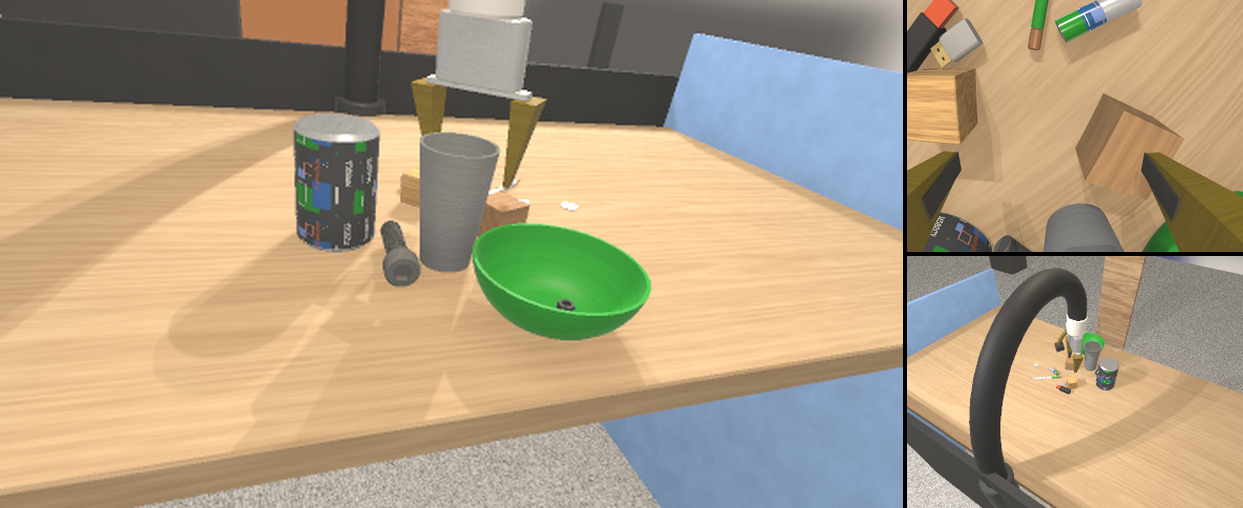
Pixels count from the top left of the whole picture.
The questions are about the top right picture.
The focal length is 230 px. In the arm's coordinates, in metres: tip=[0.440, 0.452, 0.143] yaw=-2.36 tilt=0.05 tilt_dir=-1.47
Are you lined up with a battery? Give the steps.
Battery: at (1098, 13)
Where the gripper would land: (1049, 124)
Offset right in the image ~ 0.025 m
Offset up in the image ~ 0.067 m
Image right, in the arm's axes = (cos(yaw), sin(yaw)) = (cos(-2.36), sin(-2.36)) = (-0.710, -0.704)
Image up, in the arm's axes = (-sin(yaw), cos(yaw)) = (0.704, -0.710)
Move = offset right * image right + offset up * image up = 0.025 * (-0.710, -0.704) + 0.067 * (0.704, -0.710) = (0.029, -0.065) m
Goal = tip + move = (0.440, 0.452) + (0.029, -0.065) = (0.469, 0.387) m
Distance to move = sqrt(0.029**2 + (-0.065)**2) = 0.071 m
Lined up (within 0.02 m)? 0.071 >= 0.02, so no
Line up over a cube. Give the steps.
Cube: at (937, 104)
Where the gripper would land: (1049, 124)
Offset right in the image ~ -0.055 m
Offset up in the image ~ 0.021 m
Image right, in the arm's axes = (cos(yaw), sin(yaw)) = (cos(-2.36), sin(-2.36)) = (-0.710, -0.704)
Image up, in the arm's axes = (-sin(yaw), cos(yaw)) = (0.704, -0.710)
Move = offset right * image right + offset up * image up = -0.055 * (-0.710, -0.704) + 0.021 * (0.704, -0.710) = (0.054, 0.024) m
Goal = tip + move = (0.440, 0.452) + (0.054, 0.024) = (0.494, 0.476) m
Distance to move = sqrt(0.054**2 + 0.024**2) = 0.059 m
Already lined up (within 0.02 m)? 0.059 >= 0.02, so no
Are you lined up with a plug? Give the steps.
Plug: at (956, 42)
Where the gripper would land: (1049, 124)
Offset right in the image ~ -0.054 m
Offset up in the image ~ 0.051 m
Image right, in the arm's axes = (cos(yaw), sin(yaw)) = (cos(-2.36), sin(-2.36)) = (-0.710, -0.704)
Image up, in the arm's axes = (-sin(yaw), cos(yaw)) = (0.704, -0.710)
Move = offset right * image right + offset up * image up = -0.054 * (-0.710, -0.704) + 0.051 * (0.704, -0.710) = (0.074, 0.002) m
Goal = tip + move = (0.440, 0.452) + (0.074, 0.002) = (0.514, 0.454) m
Distance to move = sqrt(0.074**2 + 0.002**2) = 0.074 m
Lined up (within 0.02 m)? 0.074 >= 0.02, so no
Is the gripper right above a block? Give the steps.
Block: at (1122, 146)
Where the gripper would land: (1049, 124)
Offset right in the image ~ 0.034 m
Offset up in the image ~ 0.002 m
Image right, in the arm's axes = (cos(yaw), sin(yaw)) = (cos(-2.36), sin(-2.36)) = (-0.710, -0.704)
Image up, in the arm's axes = (-sin(yaw), cos(yaw)) = (0.704, -0.710)
Move = offset right * image right + offset up * image up = 0.034 * (-0.710, -0.704) + 0.002 * (0.704, -0.710) = (-0.023, -0.025) m
Goal = tip + move = (0.440, 0.452) + (-0.023, -0.025) = (0.417, 0.427) m
Distance to move = sqrt((-0.023)**2 + (-0.025)**2) = 0.034 m
Lined up (within 0.02 m)? 0.034 >= 0.02, so no
